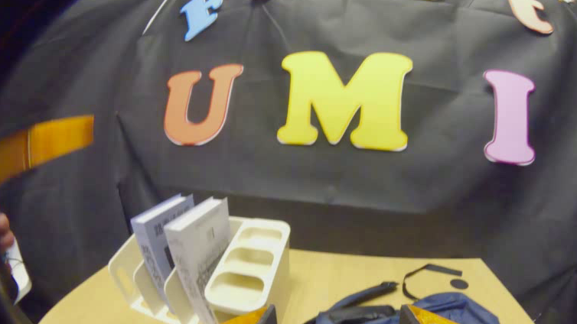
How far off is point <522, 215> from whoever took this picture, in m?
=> Somewhere near 0.484 metres.
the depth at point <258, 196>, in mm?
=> Point <258, 196> sits about 772 millimetres away.
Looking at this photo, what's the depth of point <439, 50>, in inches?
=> 22.3 inches from the camera.
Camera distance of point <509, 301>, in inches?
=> Looks like 14.4 inches.
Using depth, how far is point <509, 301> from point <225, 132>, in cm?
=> The distance is about 102.1 centimetres.
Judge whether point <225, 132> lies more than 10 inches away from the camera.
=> yes
